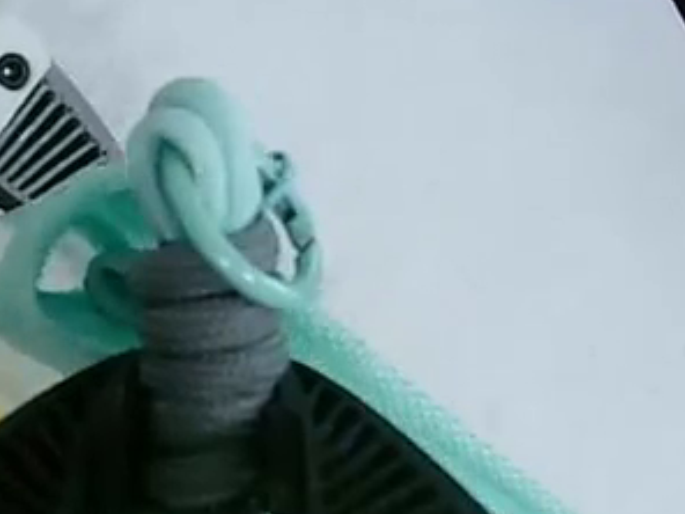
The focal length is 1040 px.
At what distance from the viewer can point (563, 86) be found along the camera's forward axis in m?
0.490

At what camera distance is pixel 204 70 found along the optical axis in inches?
15.98

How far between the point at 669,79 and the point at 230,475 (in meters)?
0.445

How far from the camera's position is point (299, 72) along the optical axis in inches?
16.81

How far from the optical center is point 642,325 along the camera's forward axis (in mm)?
463

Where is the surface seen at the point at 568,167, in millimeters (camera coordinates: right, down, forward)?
(99, -40, 474)

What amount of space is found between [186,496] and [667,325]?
1.242 ft

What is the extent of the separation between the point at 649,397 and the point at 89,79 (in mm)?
262

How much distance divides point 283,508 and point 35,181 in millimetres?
76

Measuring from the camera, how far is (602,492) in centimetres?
42.4

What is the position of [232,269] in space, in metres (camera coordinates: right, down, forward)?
(-0.013, 0.002, 0.124)

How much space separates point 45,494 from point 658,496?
37.1 centimetres

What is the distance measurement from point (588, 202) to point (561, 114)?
4.3cm

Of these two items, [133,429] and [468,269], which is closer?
[133,429]

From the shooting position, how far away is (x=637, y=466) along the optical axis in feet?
1.431

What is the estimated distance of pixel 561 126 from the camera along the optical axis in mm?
481

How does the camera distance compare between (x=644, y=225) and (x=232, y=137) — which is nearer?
(x=232, y=137)

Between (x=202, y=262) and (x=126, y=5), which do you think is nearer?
(x=202, y=262)

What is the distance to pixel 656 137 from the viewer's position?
50.4cm

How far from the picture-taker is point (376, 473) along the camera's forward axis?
0.377 feet

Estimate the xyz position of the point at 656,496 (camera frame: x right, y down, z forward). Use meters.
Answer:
(0.124, 0.095, 0.435)
